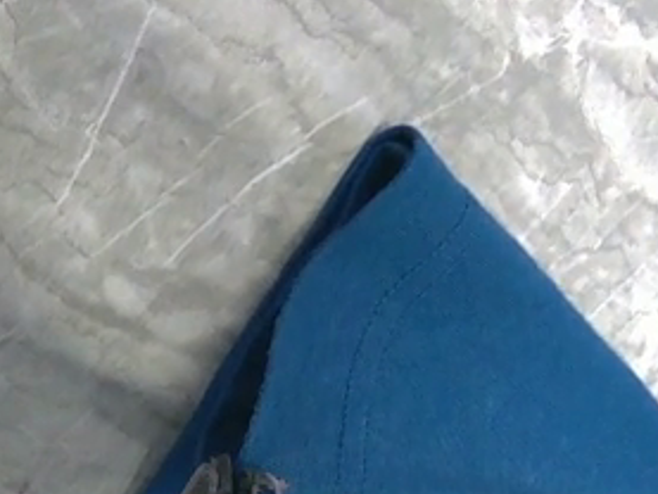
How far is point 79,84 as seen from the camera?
15.0 cm

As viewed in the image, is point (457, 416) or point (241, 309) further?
point (457, 416)

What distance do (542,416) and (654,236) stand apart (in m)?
0.055

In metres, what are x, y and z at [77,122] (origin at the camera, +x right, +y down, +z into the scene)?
(-0.041, -0.020, 0.151)

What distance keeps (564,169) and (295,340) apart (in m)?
0.077

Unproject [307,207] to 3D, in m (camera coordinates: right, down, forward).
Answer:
(-0.004, -0.007, 0.182)

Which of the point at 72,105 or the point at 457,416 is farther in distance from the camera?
the point at 457,416

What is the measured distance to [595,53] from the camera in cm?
21.5

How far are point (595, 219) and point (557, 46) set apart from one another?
45 mm

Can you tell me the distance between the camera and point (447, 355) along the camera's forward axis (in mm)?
210

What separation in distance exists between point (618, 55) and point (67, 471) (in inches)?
5.89

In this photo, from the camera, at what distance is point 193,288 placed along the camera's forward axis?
0.563 ft

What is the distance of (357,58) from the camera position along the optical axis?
17.9cm

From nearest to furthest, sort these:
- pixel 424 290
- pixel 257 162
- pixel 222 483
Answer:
pixel 222 483, pixel 257 162, pixel 424 290

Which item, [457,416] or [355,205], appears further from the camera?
[457,416]

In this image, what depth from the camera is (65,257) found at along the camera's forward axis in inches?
6.14

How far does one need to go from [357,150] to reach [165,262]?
0.146 ft

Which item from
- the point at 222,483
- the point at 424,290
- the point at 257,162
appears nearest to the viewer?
the point at 222,483

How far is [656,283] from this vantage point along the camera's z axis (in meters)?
0.253

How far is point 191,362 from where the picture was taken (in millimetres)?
176

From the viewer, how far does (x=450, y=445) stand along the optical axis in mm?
216

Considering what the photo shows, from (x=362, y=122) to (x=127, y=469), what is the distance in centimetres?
8.0

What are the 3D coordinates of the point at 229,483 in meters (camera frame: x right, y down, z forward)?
(-0.015, 0.035, 0.133)
